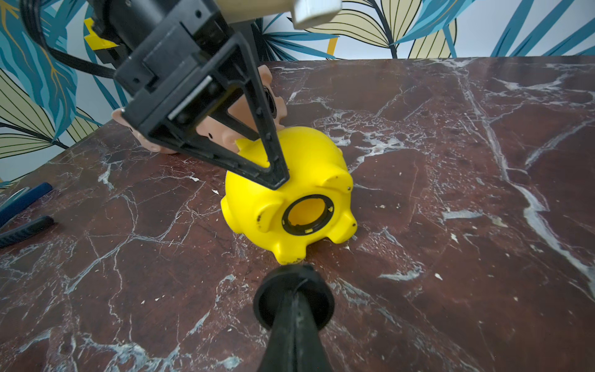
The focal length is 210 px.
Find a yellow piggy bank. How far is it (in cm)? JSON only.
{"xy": [288, 217], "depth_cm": 16.6}
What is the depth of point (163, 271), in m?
0.231
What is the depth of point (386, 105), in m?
0.341
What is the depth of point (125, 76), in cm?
10.7
